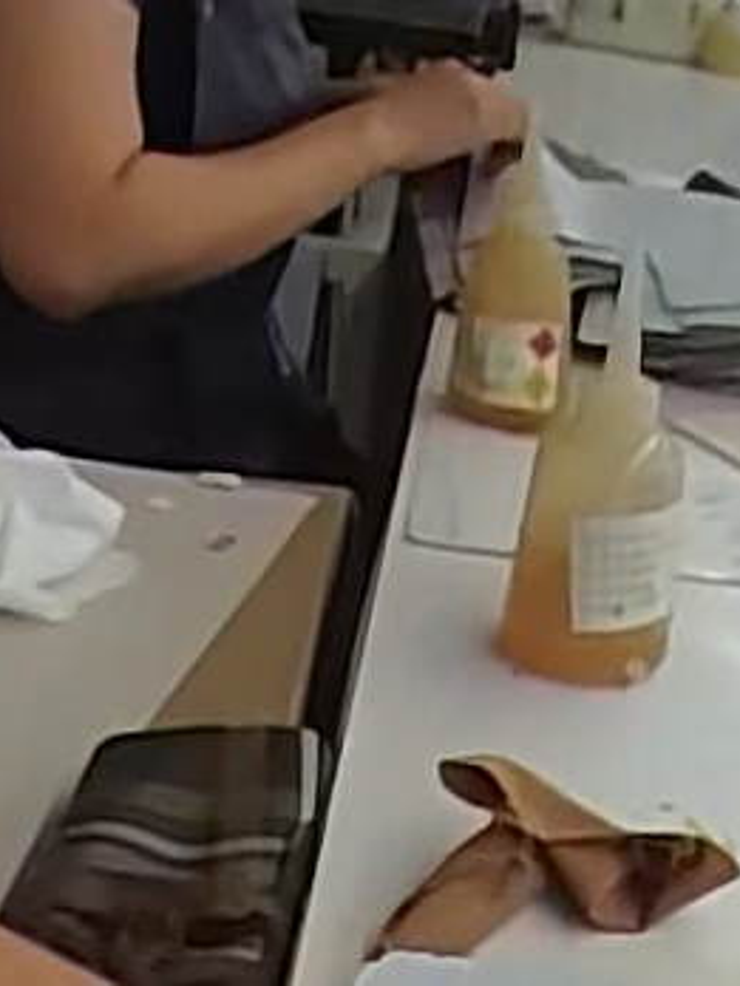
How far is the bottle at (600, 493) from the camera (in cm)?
68.7
